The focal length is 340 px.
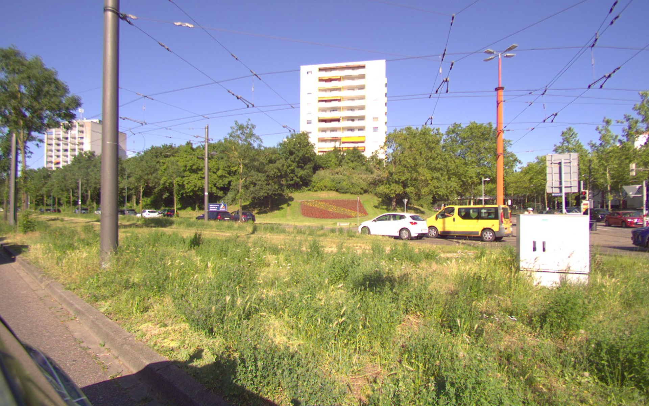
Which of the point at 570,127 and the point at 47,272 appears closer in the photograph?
the point at 47,272

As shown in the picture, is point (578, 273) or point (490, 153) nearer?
point (578, 273)

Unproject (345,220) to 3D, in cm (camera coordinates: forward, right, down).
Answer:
(4189, 325, 222)

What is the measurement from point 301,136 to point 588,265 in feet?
161

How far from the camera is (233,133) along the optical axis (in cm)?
2479

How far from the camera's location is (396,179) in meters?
44.1

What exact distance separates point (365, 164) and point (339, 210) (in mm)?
16451

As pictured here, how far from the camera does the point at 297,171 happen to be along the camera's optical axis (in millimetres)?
52697

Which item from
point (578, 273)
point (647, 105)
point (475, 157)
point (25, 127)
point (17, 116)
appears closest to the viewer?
point (578, 273)

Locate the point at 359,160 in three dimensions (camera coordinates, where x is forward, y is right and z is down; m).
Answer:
(62.90, 7.48, -7.50)

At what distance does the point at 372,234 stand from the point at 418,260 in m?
11.1

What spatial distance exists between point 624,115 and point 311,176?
41.8m

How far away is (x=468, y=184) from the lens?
78.9 m

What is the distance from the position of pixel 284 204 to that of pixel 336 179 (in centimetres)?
947

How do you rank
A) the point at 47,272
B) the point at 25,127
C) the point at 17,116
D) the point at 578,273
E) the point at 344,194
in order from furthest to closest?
the point at 344,194, the point at 17,116, the point at 25,127, the point at 47,272, the point at 578,273

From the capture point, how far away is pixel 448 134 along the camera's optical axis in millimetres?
74324

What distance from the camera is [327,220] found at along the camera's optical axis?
138 ft

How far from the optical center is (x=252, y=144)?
82.8ft

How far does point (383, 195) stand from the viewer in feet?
146

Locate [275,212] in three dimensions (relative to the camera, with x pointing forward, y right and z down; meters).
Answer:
(47.32, -6.09, 1.42)

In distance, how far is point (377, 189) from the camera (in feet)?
149

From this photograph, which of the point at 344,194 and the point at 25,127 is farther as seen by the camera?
the point at 344,194

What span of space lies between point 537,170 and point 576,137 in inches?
471
